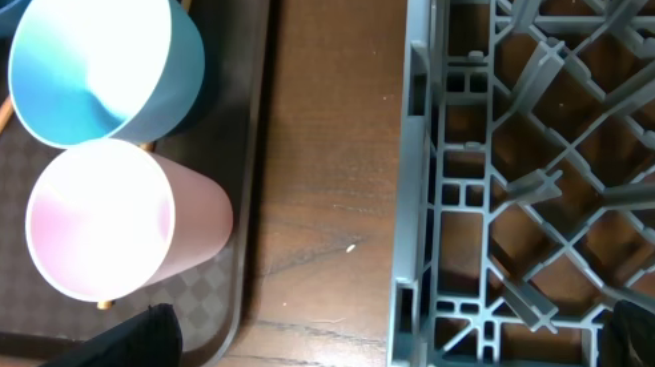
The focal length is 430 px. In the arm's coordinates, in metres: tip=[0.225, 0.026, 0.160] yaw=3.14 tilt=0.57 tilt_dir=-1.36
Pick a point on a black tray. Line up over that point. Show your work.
Black tray: at (25, 322)
Spot straight below the gripper: (411, 294)
Error right in the image ≈ -0.271 m
Error up in the image ≈ -0.037 m
Image right, in the arm's axes = (cos(yaw), sin(yaw)) = (cos(3.14), sin(3.14)) = (-1.000, 0.002)
Image up, in the arm's axes = (-sin(yaw), cos(yaw)) = (-0.002, -1.000)
Move = error right · image right + error up · image up = -0.271 · (-1.000, 0.002) + (-0.037) · (-0.002, -1.000) = (0.271, 0.036) m
Goal = tip + move = (0.225, 0.026) + (0.271, 0.036) = (0.496, 0.062) m
Length of the move = √(0.271² + 0.036²) = 0.273 m
Lined up before moving (within 0.02 m)? 0.273 ≥ 0.02, so no
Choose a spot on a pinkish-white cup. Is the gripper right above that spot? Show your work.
Pinkish-white cup: at (129, 216)
Spot straight below the gripper: (411, 294)
Error right in the image ≈ -0.169 m
Error up in the image ≈ 0.034 m
Image right, in the arm's axes = (cos(yaw), sin(yaw)) = (cos(3.14), sin(3.14)) = (-1.000, 0.002)
Image up, in the arm's axes = (-sin(yaw), cos(yaw)) = (-0.002, -1.000)
Move = error right · image right + error up · image up = -0.169 · (-1.000, 0.002) + 0.034 · (-0.002, -1.000) = (0.169, -0.034) m
Goal = tip + move = (0.225, 0.026) + (0.169, -0.034) = (0.394, -0.008) m
Length of the move = √(0.169² + (-0.034)²) = 0.172 m
Lined up (within 0.02 m)? 0.172 ≥ 0.02, so no
